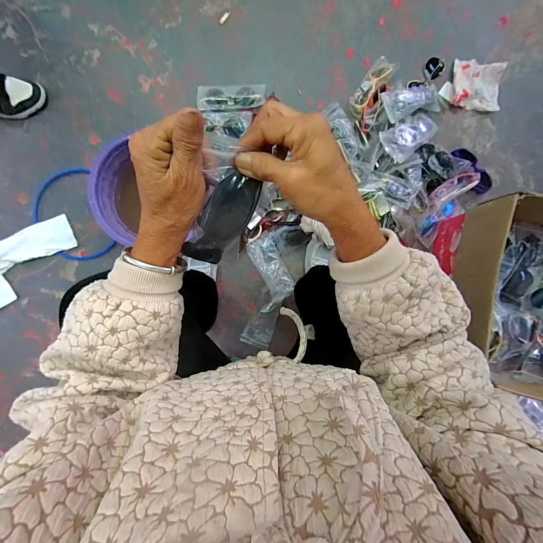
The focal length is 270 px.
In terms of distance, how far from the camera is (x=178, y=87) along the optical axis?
787 millimetres

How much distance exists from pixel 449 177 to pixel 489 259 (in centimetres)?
31.8

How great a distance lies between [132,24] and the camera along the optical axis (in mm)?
794

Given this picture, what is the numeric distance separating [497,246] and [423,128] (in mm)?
414

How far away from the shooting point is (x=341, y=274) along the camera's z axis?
26.2cm

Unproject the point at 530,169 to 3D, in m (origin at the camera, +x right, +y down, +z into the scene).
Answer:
(0.745, -0.293, 0.784)

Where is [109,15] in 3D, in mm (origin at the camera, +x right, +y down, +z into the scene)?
(-472, -749, 796)

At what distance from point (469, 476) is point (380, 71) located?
0.94 meters

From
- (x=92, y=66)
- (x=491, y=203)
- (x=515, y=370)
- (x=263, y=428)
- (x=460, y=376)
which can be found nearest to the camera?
(x=263, y=428)

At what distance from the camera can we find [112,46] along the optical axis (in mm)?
785

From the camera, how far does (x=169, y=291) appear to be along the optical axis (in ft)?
0.86

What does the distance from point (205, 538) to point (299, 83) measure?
37.22 inches

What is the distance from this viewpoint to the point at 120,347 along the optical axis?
0.23m

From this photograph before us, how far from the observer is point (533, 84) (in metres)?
0.79

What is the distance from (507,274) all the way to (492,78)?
57.8 centimetres

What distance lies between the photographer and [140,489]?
14.6 cm

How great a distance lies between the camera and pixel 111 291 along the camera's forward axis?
24.5 centimetres

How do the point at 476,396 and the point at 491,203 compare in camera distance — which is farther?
the point at 491,203

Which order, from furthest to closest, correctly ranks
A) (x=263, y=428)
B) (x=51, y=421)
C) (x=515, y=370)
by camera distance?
1. (x=515, y=370)
2. (x=51, y=421)
3. (x=263, y=428)

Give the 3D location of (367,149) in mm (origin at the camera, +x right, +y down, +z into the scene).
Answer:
(263, -334, 748)

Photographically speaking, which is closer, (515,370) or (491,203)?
(491,203)

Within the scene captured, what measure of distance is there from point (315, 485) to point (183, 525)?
6.4 centimetres
